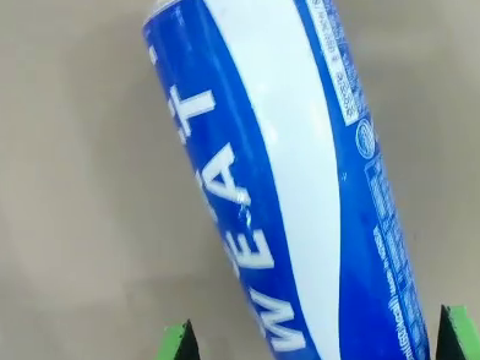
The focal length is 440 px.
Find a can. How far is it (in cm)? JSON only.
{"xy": [284, 187], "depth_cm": 10.0}
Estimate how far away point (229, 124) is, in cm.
9.6
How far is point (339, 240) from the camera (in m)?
0.10
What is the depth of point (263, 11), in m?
0.09
